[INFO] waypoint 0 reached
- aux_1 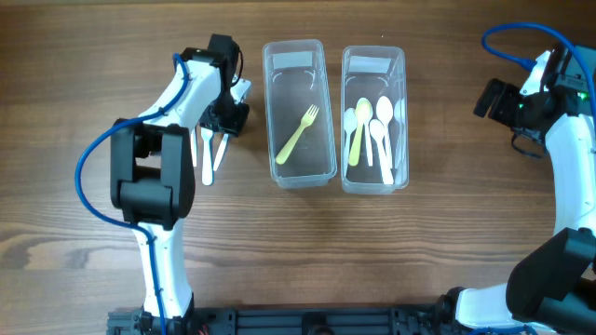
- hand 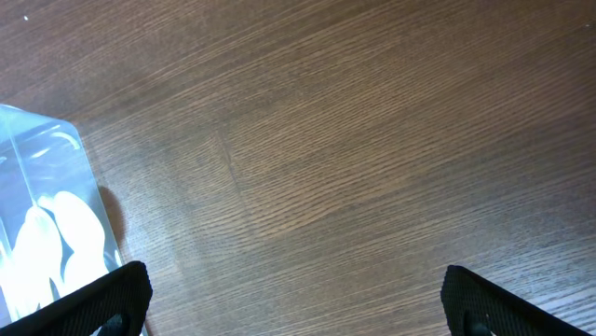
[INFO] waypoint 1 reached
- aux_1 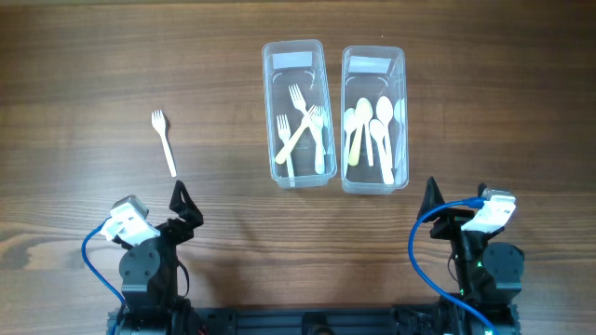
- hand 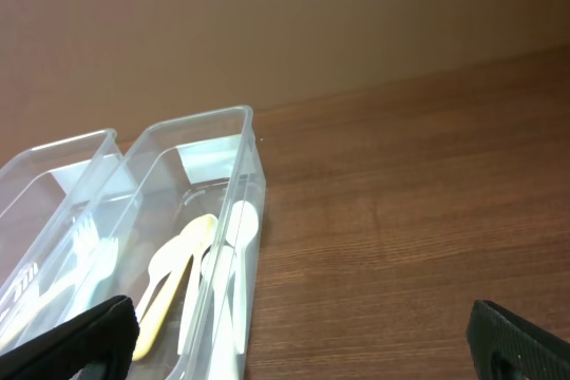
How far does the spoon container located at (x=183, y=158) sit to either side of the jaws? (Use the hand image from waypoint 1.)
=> 15.2 cm to the left
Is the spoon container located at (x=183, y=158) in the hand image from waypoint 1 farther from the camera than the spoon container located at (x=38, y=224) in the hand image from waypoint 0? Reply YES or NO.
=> YES
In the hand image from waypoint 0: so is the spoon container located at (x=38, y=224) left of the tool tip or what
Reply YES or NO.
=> YES
